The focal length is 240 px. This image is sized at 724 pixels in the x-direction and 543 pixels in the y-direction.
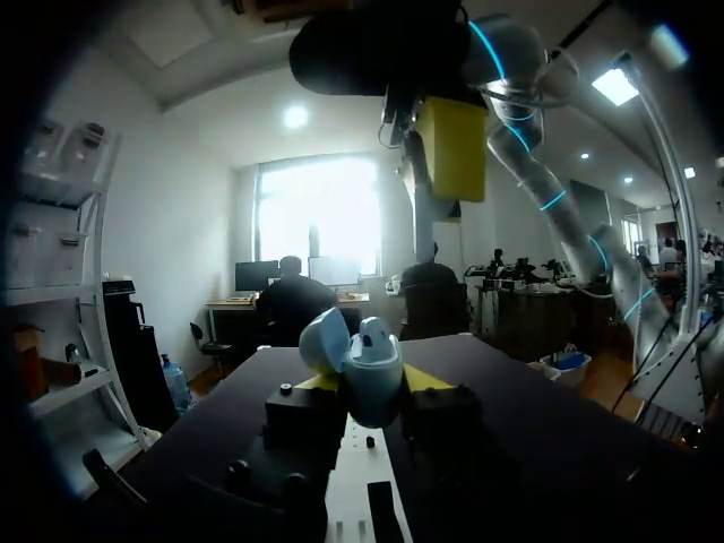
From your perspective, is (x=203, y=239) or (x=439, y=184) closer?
(x=439, y=184)

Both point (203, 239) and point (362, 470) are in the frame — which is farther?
point (203, 239)

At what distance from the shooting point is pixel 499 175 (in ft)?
8.567

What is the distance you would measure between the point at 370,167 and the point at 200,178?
6.825 ft

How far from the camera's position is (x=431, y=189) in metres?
0.080

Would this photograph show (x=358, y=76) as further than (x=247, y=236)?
No

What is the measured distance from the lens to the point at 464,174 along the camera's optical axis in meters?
0.075

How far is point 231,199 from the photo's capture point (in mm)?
2605

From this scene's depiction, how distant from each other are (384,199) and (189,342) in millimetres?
2744

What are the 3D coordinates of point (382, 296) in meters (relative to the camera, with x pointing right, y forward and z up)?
(0.119, 2.774, -0.236)

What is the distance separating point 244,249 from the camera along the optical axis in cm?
274.7

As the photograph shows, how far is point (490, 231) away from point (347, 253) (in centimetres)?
186.7

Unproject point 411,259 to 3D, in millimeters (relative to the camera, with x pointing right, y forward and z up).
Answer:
(477, 2924, 211)

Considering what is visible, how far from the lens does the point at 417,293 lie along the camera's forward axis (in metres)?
1.582

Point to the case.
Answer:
[362, 362]

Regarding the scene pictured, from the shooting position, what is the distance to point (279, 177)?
2.773 m

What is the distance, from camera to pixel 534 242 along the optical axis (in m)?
2.421

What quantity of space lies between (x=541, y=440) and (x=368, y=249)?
2.755m
